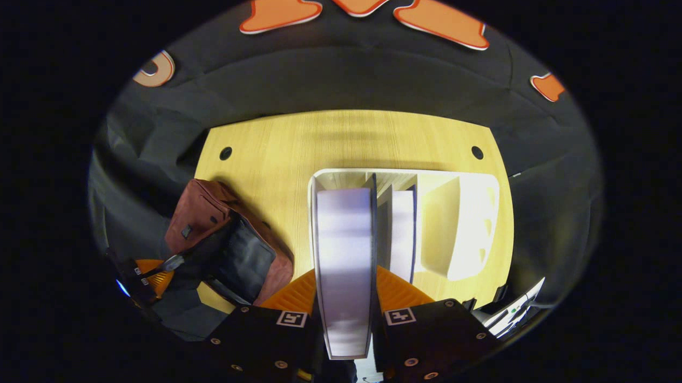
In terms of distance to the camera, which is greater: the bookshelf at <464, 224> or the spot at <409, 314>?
bookshelf at <464, 224>

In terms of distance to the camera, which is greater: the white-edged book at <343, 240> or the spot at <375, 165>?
spot at <375, 165>

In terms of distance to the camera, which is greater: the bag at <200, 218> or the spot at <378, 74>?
bag at <200, 218>

